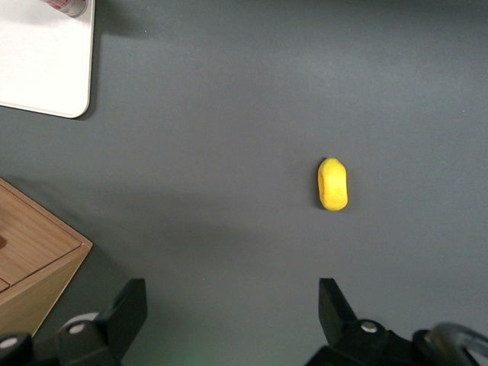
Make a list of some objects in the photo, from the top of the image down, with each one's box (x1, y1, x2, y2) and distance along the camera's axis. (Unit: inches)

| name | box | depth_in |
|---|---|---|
| white tray | [0, 0, 95, 118] | 19.3 |
| yellow toy potato | [318, 157, 348, 210] | 18.2 |
| wooden drawer box | [0, 179, 92, 334] | 18.1 |

